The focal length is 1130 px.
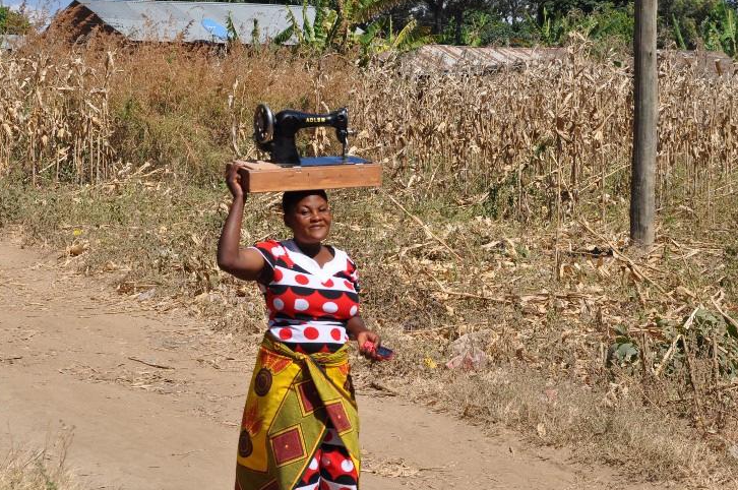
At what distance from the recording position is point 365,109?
1291cm

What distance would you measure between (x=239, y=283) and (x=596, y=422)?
11.9 ft

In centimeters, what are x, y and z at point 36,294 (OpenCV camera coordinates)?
(-276, 41, 937)

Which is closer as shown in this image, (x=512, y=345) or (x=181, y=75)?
(x=512, y=345)

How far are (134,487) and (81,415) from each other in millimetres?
1388

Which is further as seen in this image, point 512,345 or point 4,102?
point 4,102

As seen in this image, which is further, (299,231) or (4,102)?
(4,102)

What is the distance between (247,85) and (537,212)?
4157mm

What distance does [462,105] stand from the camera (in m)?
13.1

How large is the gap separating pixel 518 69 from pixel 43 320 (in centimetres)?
733

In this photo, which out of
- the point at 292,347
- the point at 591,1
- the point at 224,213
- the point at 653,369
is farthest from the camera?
the point at 591,1

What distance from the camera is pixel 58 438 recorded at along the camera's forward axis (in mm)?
5830

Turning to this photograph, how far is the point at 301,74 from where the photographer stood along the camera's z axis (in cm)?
1397

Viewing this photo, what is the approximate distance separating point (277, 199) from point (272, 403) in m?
6.40

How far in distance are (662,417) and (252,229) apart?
4.67 m

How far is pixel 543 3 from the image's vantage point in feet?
153

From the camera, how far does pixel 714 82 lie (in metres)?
13.7

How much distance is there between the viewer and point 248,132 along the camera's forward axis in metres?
13.3

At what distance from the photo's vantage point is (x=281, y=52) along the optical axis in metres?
15.1

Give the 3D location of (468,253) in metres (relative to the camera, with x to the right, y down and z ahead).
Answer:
(0.83, 0.07, 9.48)

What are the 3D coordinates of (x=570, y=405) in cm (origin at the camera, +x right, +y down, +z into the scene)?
(114, 91, 640)

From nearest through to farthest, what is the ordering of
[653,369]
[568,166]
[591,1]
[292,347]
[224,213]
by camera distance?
[292,347], [653,369], [224,213], [568,166], [591,1]

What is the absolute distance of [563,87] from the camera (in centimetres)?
1190
